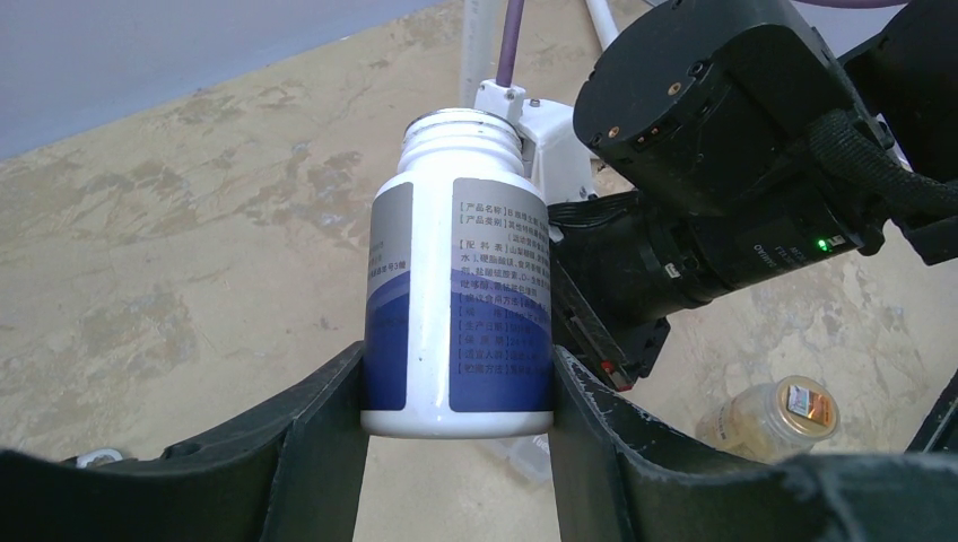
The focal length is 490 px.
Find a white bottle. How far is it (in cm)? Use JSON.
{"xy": [456, 360], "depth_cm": 11.0}
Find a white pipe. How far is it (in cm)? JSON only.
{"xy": [484, 28], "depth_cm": 38.1}
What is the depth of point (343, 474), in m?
0.108
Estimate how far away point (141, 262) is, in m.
0.412
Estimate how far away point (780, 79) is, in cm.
14.0
